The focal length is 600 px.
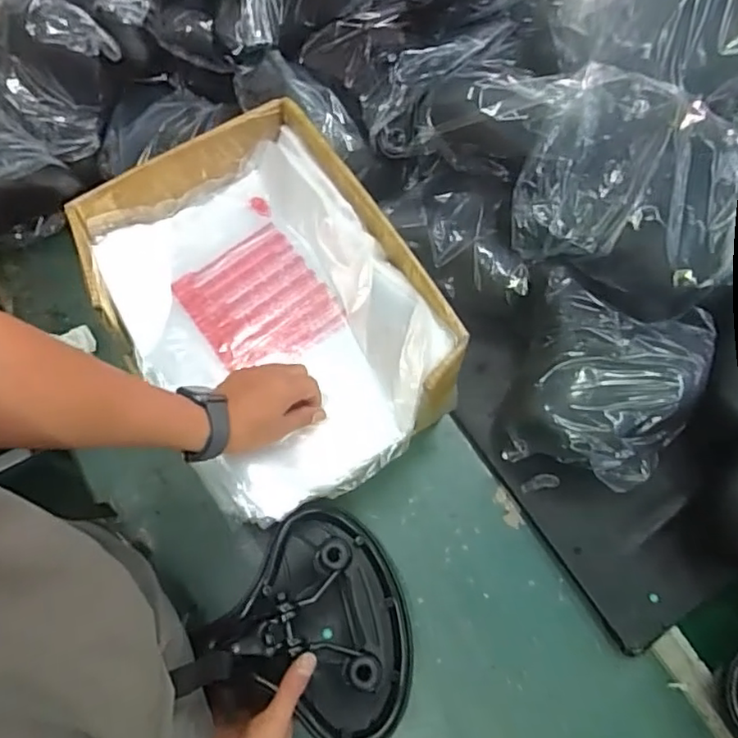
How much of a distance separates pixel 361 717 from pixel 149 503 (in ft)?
1.22

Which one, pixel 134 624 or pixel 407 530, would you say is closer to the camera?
pixel 134 624

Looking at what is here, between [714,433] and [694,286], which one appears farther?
[714,433]

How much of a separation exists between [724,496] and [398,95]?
2.101 feet

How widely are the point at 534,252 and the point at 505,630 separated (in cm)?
45.7

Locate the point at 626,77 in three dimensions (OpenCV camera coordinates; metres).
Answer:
(0.290, -0.328, 0.678)

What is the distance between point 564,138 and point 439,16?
0.830 ft

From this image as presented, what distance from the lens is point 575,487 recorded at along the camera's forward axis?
766 millimetres

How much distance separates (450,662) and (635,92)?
685 millimetres

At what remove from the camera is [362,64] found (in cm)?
79.2

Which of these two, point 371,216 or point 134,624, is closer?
point 134,624

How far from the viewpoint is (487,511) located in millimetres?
774

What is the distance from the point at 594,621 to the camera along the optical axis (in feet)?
2.37

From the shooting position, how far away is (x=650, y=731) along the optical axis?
675 mm

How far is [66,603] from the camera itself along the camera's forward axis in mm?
340

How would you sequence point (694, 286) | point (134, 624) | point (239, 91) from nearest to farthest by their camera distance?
point (134, 624), point (694, 286), point (239, 91)

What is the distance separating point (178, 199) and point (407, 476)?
470 millimetres

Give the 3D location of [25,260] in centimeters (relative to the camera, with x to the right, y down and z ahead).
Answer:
(-53.7, -17.0, 94.1)

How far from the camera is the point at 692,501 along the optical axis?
0.74 metres

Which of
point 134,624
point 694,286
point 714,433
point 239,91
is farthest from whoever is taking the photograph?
point 239,91

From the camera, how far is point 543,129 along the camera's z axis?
2.278 ft

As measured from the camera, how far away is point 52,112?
0.86 meters

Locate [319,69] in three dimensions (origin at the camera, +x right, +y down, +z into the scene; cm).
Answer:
(-7.0, -42.1, 84.5)
